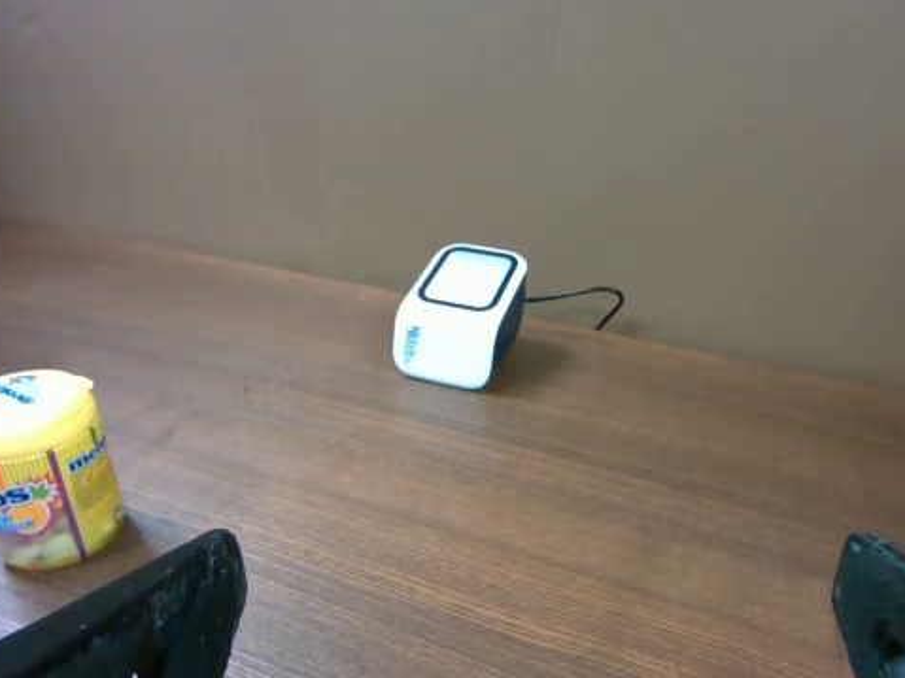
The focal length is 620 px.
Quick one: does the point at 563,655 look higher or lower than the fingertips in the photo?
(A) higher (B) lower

B

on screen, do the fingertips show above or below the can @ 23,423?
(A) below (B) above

A

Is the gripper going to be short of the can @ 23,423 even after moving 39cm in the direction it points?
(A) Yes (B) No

B

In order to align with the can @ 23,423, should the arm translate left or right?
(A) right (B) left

B

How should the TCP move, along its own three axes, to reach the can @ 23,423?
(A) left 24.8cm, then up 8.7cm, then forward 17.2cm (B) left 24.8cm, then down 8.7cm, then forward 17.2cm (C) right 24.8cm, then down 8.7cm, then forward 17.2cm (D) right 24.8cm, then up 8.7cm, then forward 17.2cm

B

